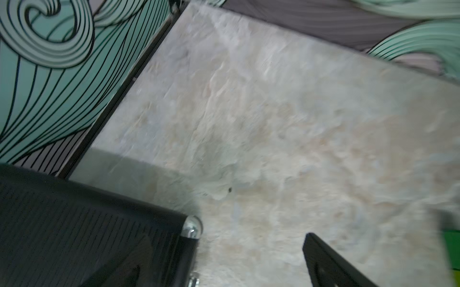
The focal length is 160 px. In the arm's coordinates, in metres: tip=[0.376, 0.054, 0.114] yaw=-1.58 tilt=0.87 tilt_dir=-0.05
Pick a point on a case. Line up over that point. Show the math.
Case: pixel (74, 236)
Spot straight below the gripper: (222, 227)
Error right in the image ≈ -0.124 m
Error up in the image ≈ -0.003 m
Image right, in the arm's axes = (cos(yaw), sin(yaw)) = (cos(-1.58), sin(-1.58)) = (-0.009, -1.000)
Image up, in the arm's axes = (-sin(yaw), cos(yaw)) = (1.000, -0.009)
Move = error right * image right + error up * image up = -0.124 * (-0.009, -1.000) + (-0.003) * (1.000, -0.009) = (-0.002, 0.124) m
New position = tip + move = (0.376, 0.054) + (-0.002, 0.124) = (0.374, 0.178) m
Distance to move = sqrt((-0.002)^2 + 0.124^2) = 0.124 m
Lined up before the move (within 0.02 m)? 0.124 >= 0.02, so no
